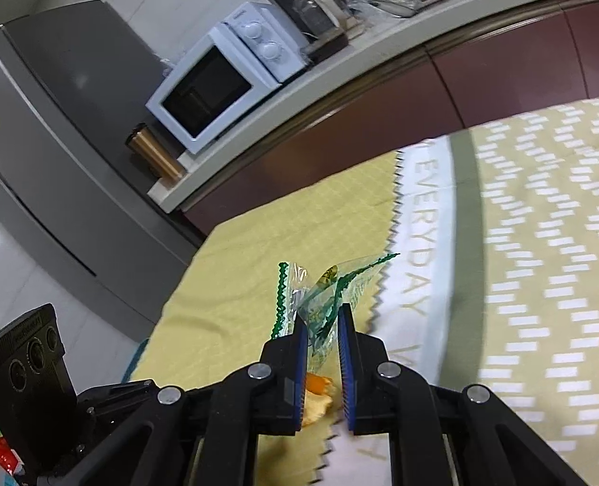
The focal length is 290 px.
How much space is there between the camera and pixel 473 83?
41.6 centimetres

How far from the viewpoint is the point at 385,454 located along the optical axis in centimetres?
11.3

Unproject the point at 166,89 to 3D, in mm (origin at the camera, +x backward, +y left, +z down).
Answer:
(-715, 404, -451)

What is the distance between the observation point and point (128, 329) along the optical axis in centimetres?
125.5

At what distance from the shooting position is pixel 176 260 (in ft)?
2.561

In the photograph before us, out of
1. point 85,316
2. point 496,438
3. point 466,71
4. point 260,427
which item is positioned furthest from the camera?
point 85,316

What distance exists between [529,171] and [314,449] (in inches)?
9.05

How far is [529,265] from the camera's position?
0.123 meters

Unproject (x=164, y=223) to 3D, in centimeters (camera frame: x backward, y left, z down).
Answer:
(-77.4, 38.9, -5.6)

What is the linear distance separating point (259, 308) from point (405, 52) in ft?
1.596

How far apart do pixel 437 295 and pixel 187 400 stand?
5.63 inches

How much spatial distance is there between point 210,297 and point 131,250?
0.607m

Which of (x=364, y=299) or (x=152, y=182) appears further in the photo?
(x=152, y=182)

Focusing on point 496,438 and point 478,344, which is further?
point 478,344

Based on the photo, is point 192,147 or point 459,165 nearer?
point 459,165

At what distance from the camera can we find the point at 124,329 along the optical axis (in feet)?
4.173

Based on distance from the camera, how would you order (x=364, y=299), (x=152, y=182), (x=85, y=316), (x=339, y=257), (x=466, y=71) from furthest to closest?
(x=85, y=316), (x=152, y=182), (x=466, y=71), (x=339, y=257), (x=364, y=299)

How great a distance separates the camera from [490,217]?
0.528 feet

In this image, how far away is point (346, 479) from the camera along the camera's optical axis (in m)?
0.114

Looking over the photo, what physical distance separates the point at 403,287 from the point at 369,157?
459 mm

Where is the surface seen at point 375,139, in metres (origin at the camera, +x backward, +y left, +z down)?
(-0.548, -0.152, -0.209)

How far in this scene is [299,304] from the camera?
129 millimetres

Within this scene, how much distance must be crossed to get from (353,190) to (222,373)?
0.213 m
